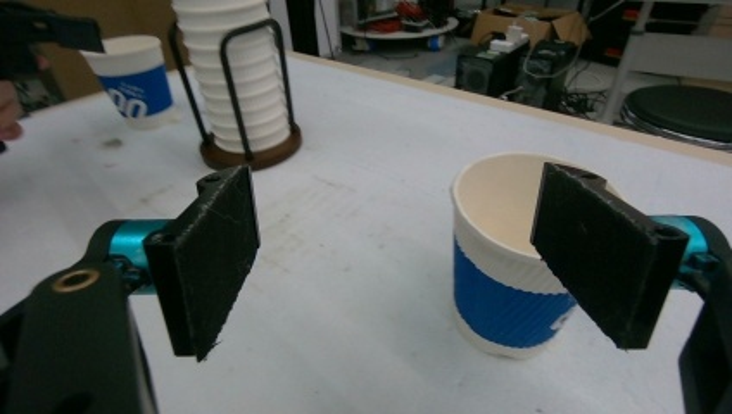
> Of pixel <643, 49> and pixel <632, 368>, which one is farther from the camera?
pixel <643, 49>
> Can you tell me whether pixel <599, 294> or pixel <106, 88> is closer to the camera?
pixel <599, 294>
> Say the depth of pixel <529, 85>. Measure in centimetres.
approximately 162.0 centimetres
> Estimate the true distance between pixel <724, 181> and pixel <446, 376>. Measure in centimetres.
approximately 31.4 centimetres
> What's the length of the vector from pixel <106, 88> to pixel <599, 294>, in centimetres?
approximately 50.7 centimetres
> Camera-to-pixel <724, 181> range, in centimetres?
approximately 32.1 centimetres
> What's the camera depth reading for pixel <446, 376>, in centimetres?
approximately 19.7 centimetres
